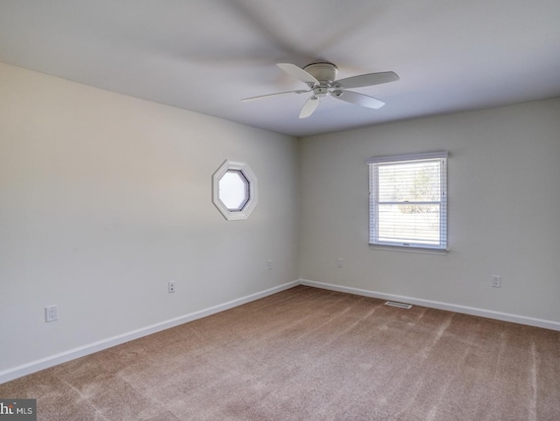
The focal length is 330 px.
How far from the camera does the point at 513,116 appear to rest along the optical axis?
3494 mm

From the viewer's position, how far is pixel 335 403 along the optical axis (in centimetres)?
214

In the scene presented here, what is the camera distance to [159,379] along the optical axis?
2.46 m

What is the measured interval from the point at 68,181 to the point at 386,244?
3.65 metres

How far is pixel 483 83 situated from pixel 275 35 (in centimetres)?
197

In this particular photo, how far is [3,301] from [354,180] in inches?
156

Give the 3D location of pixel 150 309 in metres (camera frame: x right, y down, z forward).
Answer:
(-1.31, 1.00, 3.35)

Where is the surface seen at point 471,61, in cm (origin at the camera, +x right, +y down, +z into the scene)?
(142, -109, 242)

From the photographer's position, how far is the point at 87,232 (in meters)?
2.90

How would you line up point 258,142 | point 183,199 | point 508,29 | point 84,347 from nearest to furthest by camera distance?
1. point 508,29
2. point 84,347
3. point 183,199
4. point 258,142

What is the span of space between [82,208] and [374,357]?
2.80 meters

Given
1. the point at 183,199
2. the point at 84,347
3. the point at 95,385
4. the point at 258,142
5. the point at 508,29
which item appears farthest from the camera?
the point at 258,142

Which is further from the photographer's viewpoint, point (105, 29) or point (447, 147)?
point (447, 147)

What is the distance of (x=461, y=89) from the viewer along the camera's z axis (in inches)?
118

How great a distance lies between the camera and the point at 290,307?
13.6 feet

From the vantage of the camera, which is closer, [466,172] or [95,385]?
[95,385]

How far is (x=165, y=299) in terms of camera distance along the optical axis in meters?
3.49

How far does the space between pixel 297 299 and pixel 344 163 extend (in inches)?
79.8

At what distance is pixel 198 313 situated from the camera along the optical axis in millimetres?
3764

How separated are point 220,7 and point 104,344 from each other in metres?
2.88

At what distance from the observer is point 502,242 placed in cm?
358

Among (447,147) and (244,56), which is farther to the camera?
(447,147)

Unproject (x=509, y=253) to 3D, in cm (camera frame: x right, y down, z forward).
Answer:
(248, 47, 355)
